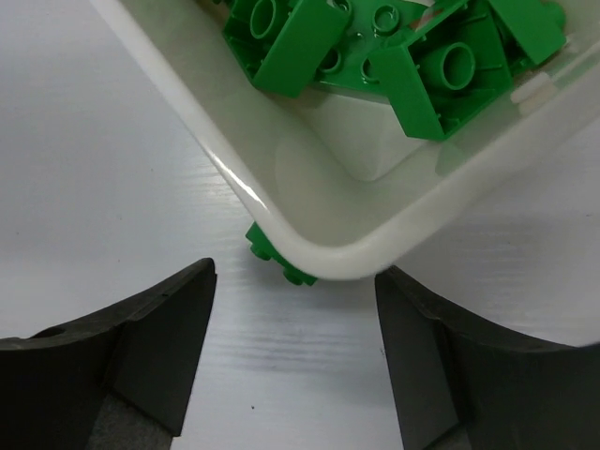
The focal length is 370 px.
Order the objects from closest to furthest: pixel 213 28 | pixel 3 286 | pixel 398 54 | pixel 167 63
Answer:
pixel 167 63, pixel 398 54, pixel 213 28, pixel 3 286

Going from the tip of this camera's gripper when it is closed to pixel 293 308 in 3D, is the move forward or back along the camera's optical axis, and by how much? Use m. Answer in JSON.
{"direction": "forward", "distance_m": 0.021}

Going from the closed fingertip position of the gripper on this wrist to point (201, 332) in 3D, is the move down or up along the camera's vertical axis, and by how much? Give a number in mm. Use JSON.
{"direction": "down", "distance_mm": 21}

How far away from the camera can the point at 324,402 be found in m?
0.173

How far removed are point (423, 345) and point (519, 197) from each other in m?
0.089

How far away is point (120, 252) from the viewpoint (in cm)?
18.2

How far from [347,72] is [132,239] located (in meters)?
0.128

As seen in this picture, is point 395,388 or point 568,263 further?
point 568,263

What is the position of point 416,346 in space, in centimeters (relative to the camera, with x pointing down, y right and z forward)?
(3.3, 2.9, 9.6)

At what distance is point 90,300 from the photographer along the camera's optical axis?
189mm

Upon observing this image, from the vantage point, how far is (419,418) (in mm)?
94

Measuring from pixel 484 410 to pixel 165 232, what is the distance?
15.3 centimetres

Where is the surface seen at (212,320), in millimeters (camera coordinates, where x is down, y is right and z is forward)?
(47, -46, 178)

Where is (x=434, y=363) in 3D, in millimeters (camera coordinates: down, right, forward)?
(32, 28, 82)

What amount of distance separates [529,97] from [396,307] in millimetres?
73

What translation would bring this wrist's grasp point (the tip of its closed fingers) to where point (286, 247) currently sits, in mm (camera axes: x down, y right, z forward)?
(-14, 2, -80)

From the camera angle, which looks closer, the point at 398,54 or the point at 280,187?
the point at 280,187

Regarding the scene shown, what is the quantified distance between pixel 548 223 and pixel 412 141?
0.210ft

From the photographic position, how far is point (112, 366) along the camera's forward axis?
0.075m

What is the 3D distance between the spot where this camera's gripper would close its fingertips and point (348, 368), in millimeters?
58

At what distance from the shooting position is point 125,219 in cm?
17.9

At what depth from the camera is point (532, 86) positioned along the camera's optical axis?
6.9 centimetres

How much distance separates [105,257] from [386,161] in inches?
5.69

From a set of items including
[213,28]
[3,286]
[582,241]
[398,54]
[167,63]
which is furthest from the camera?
[3,286]

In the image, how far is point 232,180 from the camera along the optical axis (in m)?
0.070

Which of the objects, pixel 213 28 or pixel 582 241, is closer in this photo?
pixel 213 28

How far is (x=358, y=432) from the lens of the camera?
172mm
